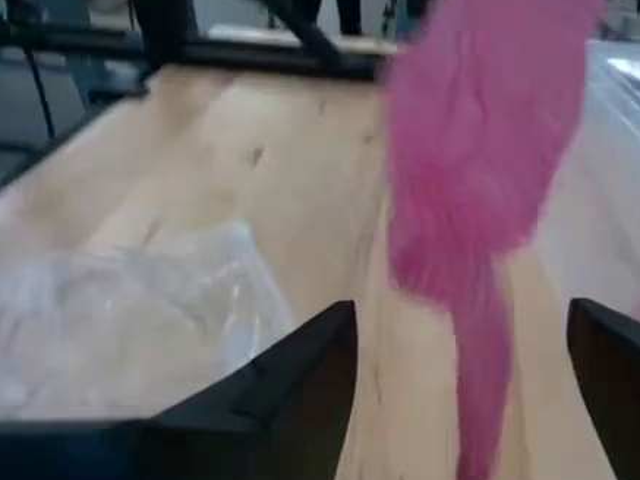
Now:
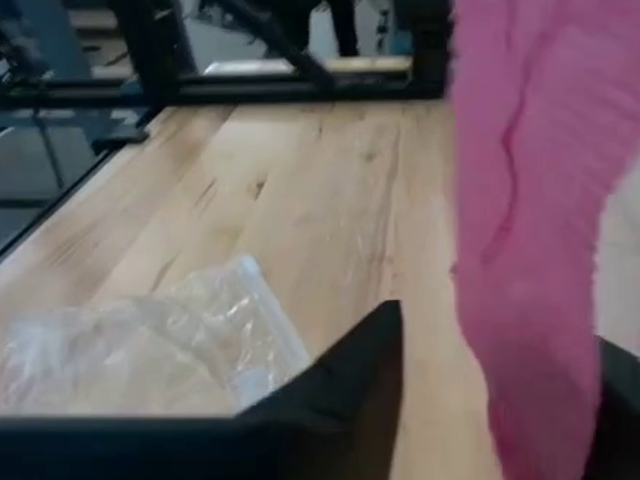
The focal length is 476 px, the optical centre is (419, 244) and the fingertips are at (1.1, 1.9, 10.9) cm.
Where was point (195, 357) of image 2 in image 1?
[185, 312]
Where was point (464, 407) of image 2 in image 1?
[443, 382]
